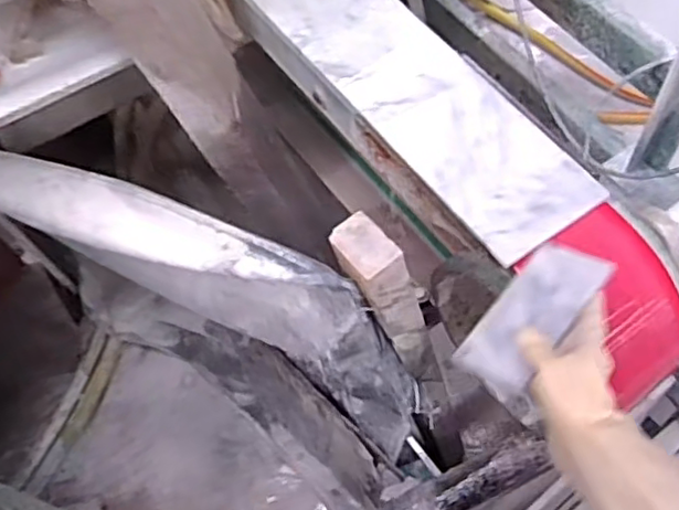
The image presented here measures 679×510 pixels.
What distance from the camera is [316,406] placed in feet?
3.962

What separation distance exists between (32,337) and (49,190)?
81.7cm

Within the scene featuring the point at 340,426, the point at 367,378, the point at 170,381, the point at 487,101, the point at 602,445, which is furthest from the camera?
the point at 170,381

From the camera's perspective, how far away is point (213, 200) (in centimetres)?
148.7

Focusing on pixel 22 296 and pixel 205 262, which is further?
pixel 22 296

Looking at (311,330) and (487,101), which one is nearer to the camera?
(487,101)

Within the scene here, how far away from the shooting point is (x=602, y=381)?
0.482 m

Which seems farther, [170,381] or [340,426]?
[170,381]

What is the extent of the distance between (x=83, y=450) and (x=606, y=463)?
116.5 cm

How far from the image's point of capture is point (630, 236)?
691 millimetres

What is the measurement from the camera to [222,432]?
1.373 meters

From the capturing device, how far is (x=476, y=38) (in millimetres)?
1601

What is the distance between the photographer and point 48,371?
1.649 m

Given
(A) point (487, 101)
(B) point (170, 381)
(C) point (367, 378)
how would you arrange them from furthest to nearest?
(B) point (170, 381), (C) point (367, 378), (A) point (487, 101)

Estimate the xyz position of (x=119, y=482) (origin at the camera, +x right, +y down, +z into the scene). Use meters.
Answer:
(-0.398, 0.427, 1.332)

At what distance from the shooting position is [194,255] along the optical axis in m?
0.861

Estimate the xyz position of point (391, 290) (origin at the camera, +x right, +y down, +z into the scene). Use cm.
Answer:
(6.0, 4.0, 74.9)

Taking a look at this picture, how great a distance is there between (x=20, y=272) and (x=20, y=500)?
1.915 feet

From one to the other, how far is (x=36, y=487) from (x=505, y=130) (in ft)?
3.574

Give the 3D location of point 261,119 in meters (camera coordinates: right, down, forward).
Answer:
(-0.103, -0.189, 1.011)

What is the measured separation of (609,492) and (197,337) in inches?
43.61

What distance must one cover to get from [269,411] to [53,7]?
0.775 meters

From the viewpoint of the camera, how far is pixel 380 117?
2.549 ft
